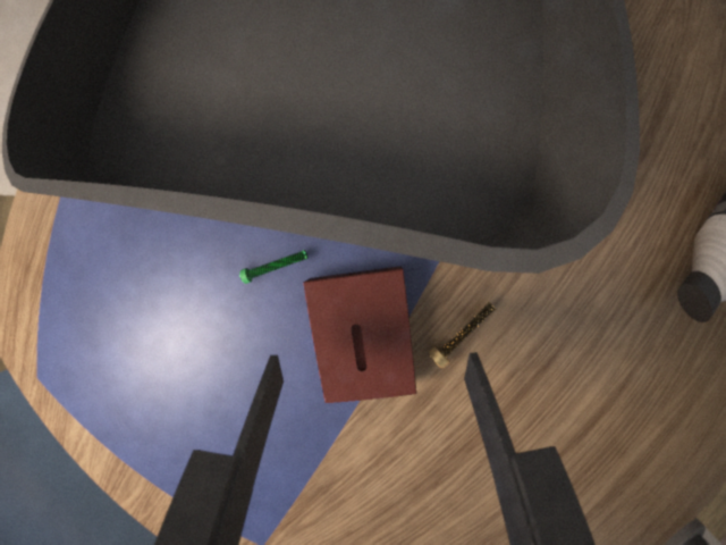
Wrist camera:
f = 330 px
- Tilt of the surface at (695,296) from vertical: 0°
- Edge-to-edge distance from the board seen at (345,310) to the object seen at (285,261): 1 centimeter
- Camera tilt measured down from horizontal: 83°
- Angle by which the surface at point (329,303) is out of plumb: 90°
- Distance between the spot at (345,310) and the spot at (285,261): 4 centimeters
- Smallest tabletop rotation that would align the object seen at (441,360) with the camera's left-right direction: 46°
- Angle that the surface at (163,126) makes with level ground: 0°
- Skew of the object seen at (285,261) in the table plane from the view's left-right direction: 19°
